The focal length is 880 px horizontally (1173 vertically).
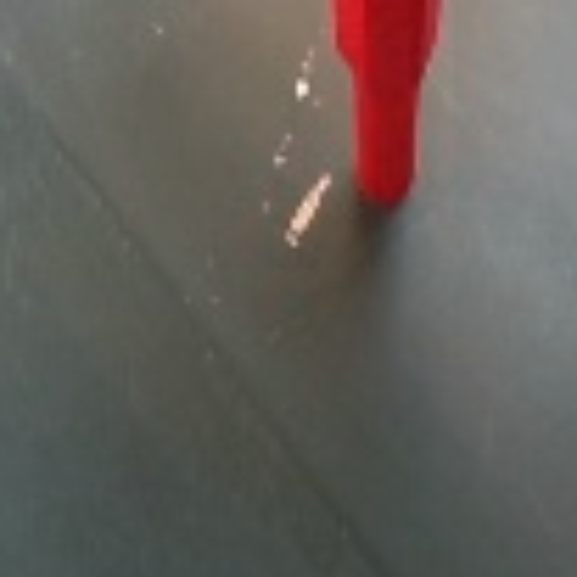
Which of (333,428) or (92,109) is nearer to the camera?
(333,428)

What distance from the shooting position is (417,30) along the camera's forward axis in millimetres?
168

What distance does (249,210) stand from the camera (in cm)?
22.8

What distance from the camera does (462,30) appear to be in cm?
23.8

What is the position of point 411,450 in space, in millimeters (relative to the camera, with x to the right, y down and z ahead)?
(29, 28, 206)

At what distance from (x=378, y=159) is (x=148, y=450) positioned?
0.073 meters

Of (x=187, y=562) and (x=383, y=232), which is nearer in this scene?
(x=187, y=562)

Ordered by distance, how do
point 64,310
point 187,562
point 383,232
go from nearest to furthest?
point 187,562 → point 64,310 → point 383,232

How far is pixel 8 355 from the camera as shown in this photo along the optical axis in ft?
0.581

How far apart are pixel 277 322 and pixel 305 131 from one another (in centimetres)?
4.1

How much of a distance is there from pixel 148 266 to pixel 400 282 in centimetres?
6.3

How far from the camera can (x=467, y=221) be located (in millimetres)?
221

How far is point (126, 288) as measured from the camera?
205 millimetres

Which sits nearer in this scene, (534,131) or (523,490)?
(523,490)

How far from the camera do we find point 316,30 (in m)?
0.242

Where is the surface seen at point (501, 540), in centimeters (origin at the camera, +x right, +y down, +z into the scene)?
(4.8, 4.2, 19.7)

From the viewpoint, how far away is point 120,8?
0.820 ft

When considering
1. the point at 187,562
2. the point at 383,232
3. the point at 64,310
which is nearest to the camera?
the point at 187,562

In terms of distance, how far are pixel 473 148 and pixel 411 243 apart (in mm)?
27

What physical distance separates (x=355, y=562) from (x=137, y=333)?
0.060 metres

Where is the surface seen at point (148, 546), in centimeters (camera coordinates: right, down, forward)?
(-2.4, 3.4, 16.5)

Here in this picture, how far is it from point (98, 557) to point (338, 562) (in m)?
0.051

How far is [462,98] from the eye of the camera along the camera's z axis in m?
0.232
